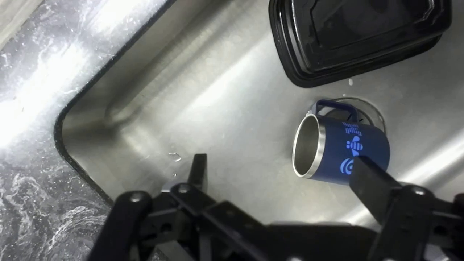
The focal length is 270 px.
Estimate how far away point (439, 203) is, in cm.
11.5
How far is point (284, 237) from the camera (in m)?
0.081
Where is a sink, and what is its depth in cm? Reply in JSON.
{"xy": [236, 119], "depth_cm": 40.5}
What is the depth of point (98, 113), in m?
0.339
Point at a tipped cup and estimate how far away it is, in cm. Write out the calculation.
Pixel: (336, 152)
Edge pixels: (295, 135), (389, 151)
Apparent size = √((389 − 295)² + (151 − 135)²) = 95 px
Actual size ≈ 12.6 cm
Depth = focal length × actual size ÷ apparent size = 270 × 12.6 ÷ 95 = 35.8 cm
